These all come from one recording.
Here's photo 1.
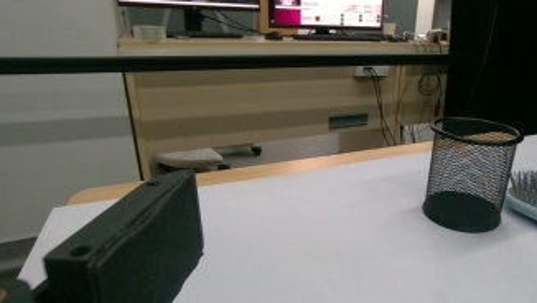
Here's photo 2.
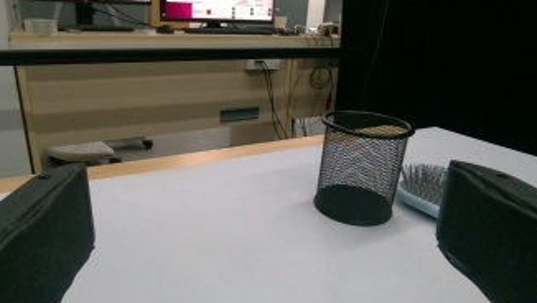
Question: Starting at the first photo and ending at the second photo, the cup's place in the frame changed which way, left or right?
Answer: left

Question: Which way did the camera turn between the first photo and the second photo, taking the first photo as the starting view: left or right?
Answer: right

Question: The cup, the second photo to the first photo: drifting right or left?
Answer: right

